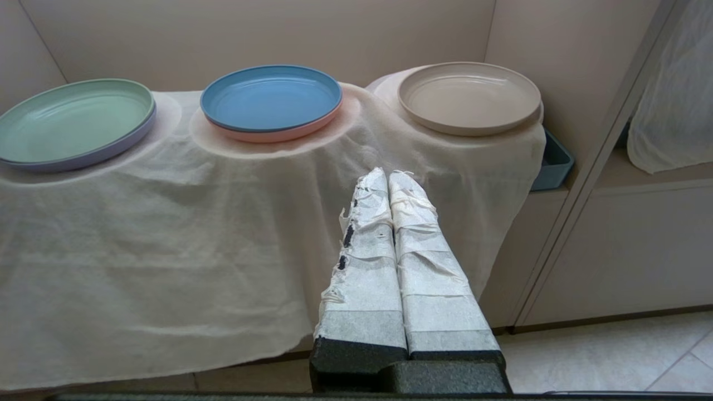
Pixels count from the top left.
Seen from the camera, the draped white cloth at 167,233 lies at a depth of 43.5 cm.
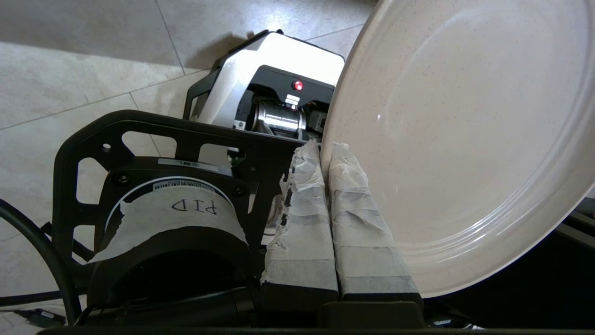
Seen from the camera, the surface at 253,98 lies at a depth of 92.3 cm.
